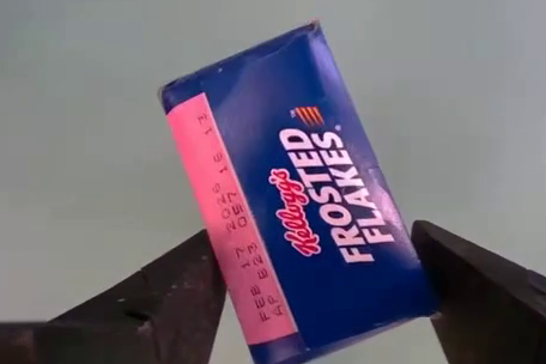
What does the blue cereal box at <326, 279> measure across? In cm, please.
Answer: I'd say 3.8 centimeters.
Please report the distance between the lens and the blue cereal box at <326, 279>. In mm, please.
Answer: It's 80 millimeters away.
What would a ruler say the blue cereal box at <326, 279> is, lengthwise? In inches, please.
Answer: It's about 2.5 inches long.
